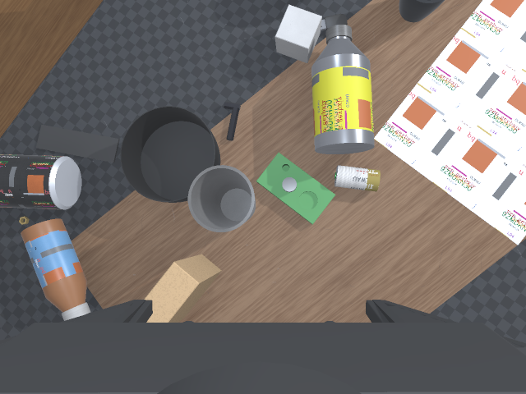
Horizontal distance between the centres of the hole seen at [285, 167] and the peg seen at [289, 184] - 22 mm
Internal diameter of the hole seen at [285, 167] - 9 mm
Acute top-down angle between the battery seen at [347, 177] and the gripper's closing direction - 8 degrees
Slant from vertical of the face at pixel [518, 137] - 90 degrees
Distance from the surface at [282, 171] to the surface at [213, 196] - 90 mm
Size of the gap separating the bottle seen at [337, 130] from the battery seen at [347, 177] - 16 mm
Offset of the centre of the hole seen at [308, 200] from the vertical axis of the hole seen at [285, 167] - 49 mm
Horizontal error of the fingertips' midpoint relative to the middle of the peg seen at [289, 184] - 81 mm
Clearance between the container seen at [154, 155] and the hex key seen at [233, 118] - 13 mm
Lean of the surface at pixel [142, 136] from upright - 6 degrees
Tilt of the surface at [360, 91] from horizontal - 30 degrees
